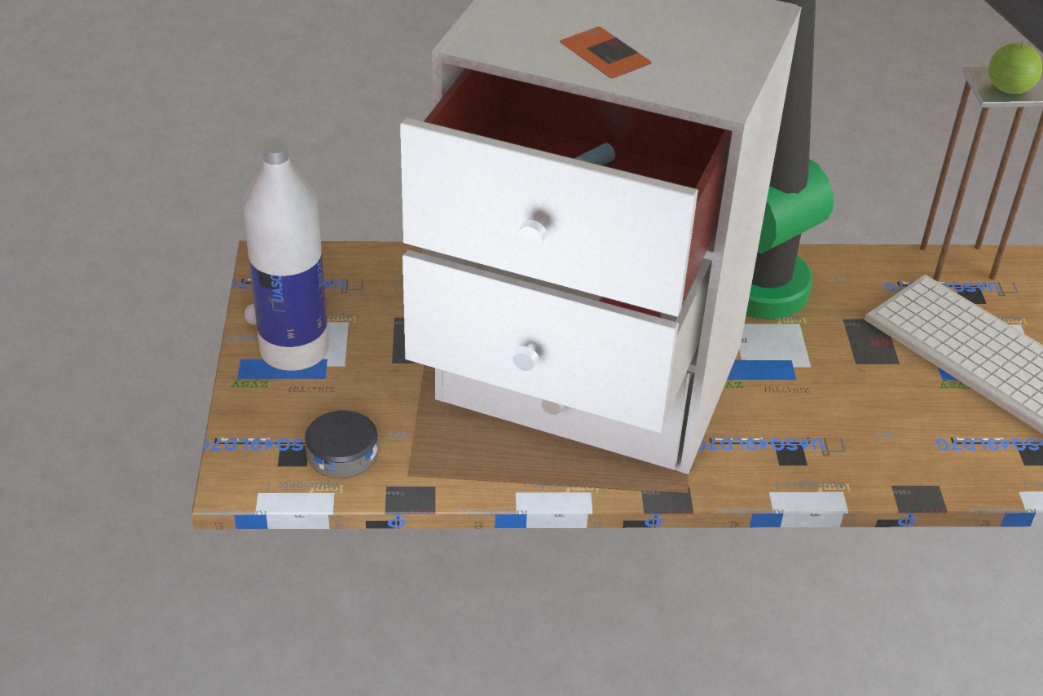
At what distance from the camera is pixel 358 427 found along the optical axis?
5.698 ft

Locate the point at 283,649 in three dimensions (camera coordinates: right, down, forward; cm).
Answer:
(-39.4, 50.1, 244.1)

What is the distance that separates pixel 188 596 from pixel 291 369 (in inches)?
32.29

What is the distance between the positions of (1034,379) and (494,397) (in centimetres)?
69.0

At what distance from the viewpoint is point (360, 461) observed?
1.711 meters

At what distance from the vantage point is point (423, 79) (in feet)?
12.269

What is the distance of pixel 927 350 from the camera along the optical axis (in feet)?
6.242

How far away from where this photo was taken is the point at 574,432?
5.752 ft

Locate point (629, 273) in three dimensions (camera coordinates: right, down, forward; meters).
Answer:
(0.105, -0.072, 1.431)

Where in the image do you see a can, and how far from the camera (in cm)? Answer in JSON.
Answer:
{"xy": [341, 444], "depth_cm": 171.5}

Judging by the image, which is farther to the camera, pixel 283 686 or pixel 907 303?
pixel 283 686

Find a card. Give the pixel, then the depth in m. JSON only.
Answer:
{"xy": [605, 52], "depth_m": 1.498}

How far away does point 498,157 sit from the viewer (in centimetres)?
139.9

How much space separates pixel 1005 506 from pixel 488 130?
746 millimetres

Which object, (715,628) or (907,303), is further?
(715,628)

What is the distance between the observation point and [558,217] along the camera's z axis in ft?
4.654

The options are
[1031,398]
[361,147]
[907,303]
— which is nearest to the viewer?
[1031,398]

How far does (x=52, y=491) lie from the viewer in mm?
2680

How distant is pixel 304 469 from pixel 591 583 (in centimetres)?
95.2
